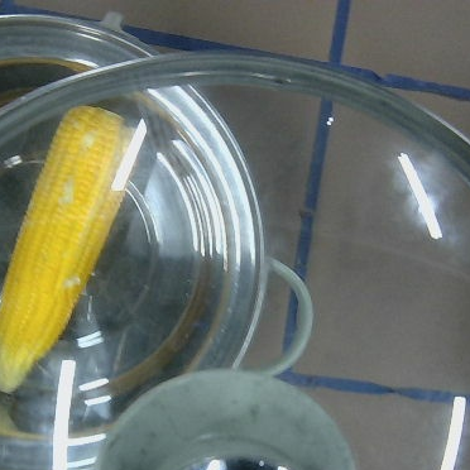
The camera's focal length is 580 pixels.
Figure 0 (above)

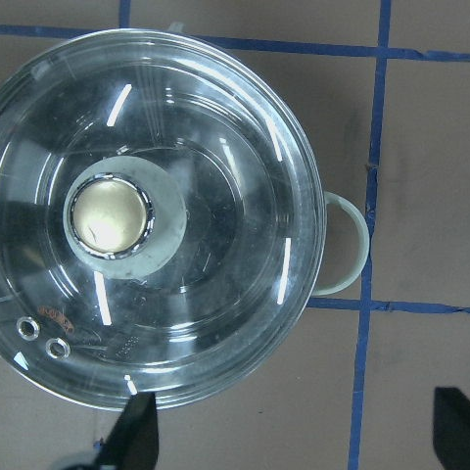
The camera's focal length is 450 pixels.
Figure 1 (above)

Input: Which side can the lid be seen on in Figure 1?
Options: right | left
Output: left
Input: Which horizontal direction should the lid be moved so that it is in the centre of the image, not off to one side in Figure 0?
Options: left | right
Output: left
